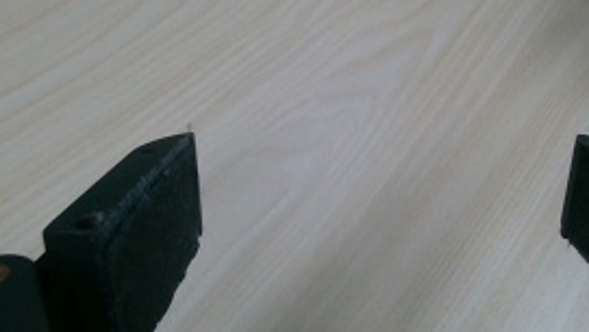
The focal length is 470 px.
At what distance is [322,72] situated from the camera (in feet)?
0.810

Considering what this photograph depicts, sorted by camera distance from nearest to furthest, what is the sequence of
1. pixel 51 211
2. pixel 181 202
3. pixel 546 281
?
1. pixel 181 202
2. pixel 546 281
3. pixel 51 211

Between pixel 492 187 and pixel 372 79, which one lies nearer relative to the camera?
pixel 492 187

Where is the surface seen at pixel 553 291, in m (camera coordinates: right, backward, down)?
(0.108, -0.191, 0.053)

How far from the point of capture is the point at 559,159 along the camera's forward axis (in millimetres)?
220

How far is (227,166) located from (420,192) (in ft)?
0.294

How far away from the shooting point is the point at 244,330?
0.620ft

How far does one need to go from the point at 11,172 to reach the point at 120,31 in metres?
0.091

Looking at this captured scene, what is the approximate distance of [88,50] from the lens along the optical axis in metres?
0.256

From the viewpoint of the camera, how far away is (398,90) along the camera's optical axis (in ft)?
0.791

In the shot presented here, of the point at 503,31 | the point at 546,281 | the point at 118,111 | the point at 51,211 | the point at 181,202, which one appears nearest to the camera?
the point at 181,202

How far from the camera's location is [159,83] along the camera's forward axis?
0.245 m

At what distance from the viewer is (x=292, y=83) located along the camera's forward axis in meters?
0.244

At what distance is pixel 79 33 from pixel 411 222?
7.93 inches

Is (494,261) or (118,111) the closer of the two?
(494,261)

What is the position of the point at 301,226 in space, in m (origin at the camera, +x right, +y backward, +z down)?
(0.003, -0.208, 0.026)

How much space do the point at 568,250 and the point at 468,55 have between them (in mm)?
115

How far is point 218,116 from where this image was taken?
0.235 m

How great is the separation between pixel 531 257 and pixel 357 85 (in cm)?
11.6

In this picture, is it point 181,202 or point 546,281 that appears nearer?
point 181,202

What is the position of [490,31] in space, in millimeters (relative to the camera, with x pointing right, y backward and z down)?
(114, -261, -79)

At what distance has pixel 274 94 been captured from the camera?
24.1 centimetres

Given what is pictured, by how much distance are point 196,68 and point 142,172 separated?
0.178 m
